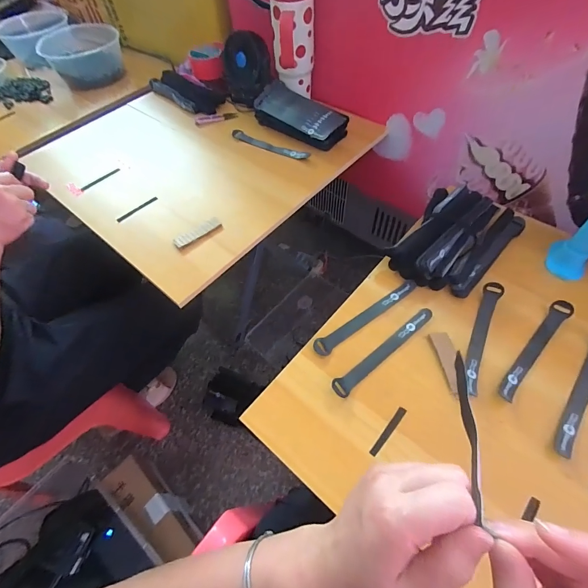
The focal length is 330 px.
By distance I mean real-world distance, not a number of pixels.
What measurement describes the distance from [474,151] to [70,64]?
1.412 meters

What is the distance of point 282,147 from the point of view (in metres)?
0.736

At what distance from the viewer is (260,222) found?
23.87 inches

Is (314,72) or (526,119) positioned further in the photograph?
(314,72)

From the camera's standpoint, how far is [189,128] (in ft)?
2.704

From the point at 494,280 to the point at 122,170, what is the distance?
30.53 inches

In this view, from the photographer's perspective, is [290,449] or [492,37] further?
[492,37]

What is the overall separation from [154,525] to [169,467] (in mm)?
208

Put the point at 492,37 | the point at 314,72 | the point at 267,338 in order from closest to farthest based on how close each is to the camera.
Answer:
the point at 492,37 → the point at 314,72 → the point at 267,338

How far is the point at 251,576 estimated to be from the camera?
226mm

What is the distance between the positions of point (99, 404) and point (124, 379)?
9.8cm

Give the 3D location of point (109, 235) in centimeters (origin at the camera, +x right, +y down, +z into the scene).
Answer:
(-33.6, -10.6, 59.9)

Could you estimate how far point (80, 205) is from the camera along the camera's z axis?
2.190 ft

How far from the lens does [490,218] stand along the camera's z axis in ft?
1.891

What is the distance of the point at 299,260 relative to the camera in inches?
48.13

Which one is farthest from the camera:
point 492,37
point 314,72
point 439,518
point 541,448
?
point 314,72

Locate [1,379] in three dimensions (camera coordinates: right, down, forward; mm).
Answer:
(-471, 137, 528)

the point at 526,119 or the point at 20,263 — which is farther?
the point at 20,263

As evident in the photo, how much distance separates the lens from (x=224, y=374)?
36.36 inches

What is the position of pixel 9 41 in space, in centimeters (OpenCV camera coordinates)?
(-125.4, -111.4, 144.2)

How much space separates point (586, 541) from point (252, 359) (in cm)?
88.6

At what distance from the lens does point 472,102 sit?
629mm

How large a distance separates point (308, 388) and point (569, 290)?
0.445 m
